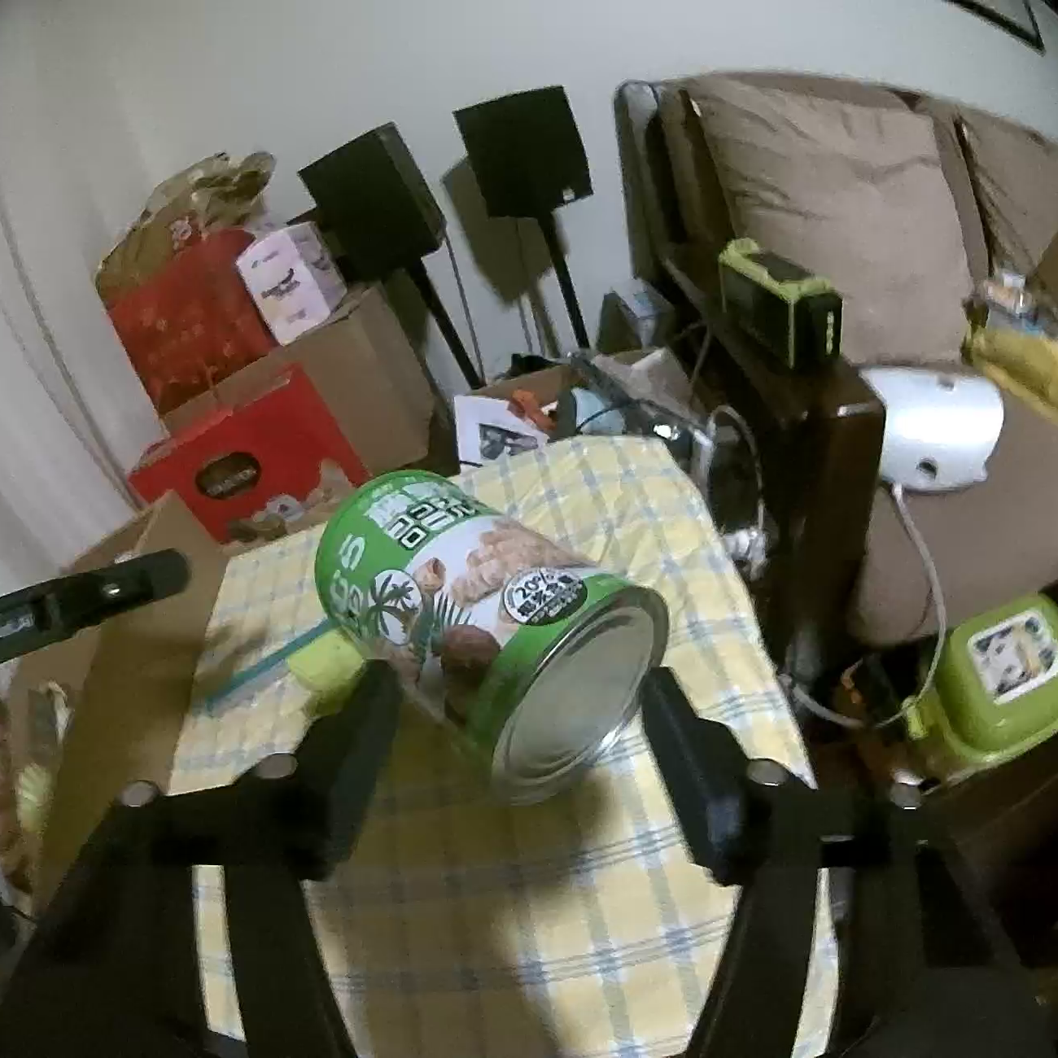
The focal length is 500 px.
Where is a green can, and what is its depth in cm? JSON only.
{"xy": [519, 644], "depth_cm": 15.3}
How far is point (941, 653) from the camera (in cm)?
42.0
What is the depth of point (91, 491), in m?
0.461
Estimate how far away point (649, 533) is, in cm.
29.6
